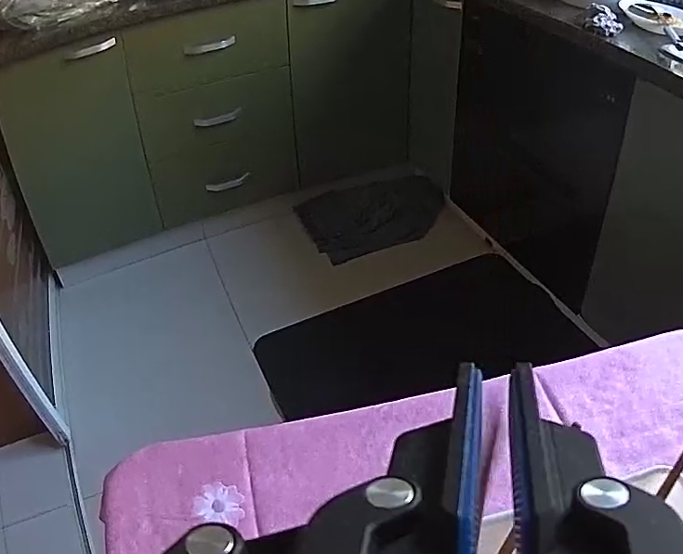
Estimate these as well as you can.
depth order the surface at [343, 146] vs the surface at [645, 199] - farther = surface at [343, 146]
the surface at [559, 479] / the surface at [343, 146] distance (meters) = 1.83
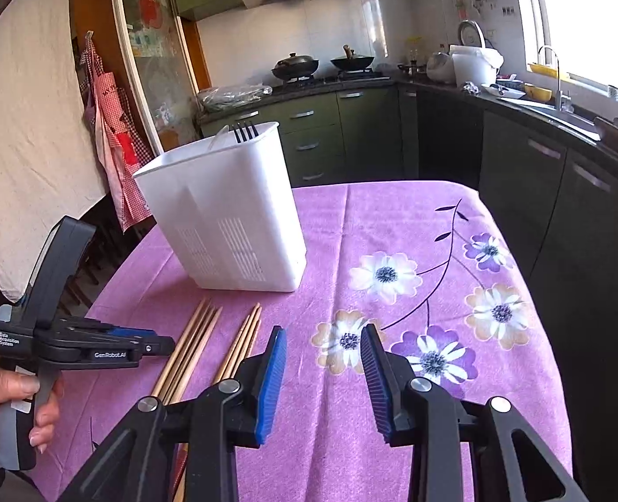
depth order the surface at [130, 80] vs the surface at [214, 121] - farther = surface at [214, 121]
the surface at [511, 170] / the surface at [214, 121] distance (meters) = 1.60
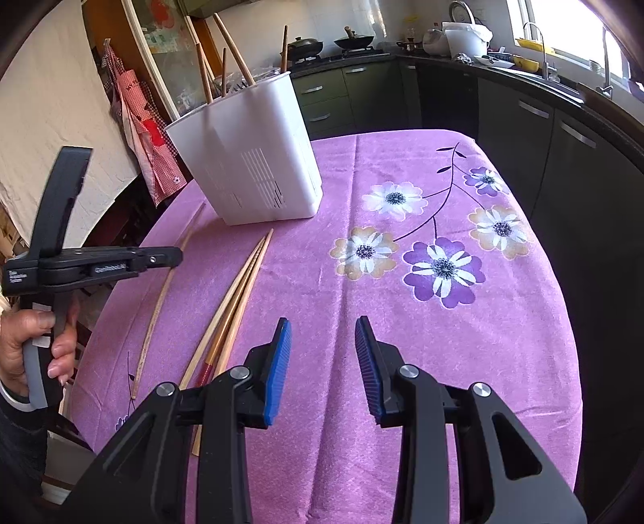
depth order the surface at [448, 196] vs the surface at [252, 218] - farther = surface at [252, 218]
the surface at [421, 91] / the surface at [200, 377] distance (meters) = 1.61
